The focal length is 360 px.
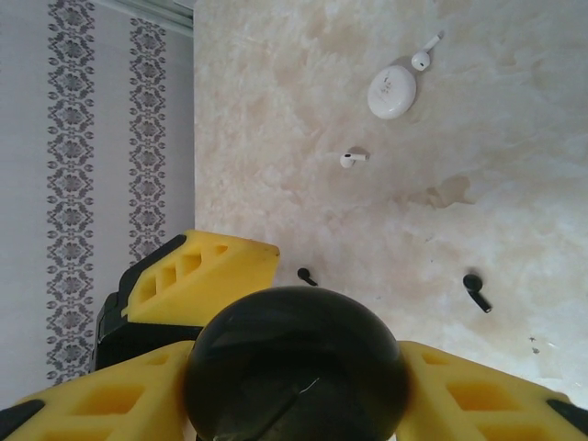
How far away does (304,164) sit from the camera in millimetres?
463

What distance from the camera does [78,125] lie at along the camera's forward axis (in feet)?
2.114

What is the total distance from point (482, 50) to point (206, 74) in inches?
20.38

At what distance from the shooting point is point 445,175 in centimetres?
31.9

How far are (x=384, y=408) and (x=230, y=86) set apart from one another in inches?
24.01

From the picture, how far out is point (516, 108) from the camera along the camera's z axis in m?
0.274

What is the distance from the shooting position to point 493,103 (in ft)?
0.944

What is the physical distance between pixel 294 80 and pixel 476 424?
47.7cm

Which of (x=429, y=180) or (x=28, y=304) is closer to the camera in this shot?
(x=429, y=180)

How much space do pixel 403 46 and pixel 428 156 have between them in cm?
11.5

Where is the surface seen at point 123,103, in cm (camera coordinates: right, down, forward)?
(-33.0, -23.4, 69.5)

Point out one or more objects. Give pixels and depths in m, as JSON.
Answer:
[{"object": "table", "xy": [277, 110], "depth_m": 0.507}, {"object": "round black charging case", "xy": [296, 353], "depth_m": 0.074}, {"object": "white earbud", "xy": [351, 159], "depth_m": 0.390}, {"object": "white case", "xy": [392, 92], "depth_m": 0.338}]

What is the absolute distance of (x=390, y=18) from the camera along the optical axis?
36.2 cm

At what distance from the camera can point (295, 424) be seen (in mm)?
74

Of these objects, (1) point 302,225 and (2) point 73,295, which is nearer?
(1) point 302,225

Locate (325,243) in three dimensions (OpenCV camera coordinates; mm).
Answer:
(38, 23, 433)

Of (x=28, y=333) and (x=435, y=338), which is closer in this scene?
(x=435, y=338)

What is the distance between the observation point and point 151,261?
16.0 cm
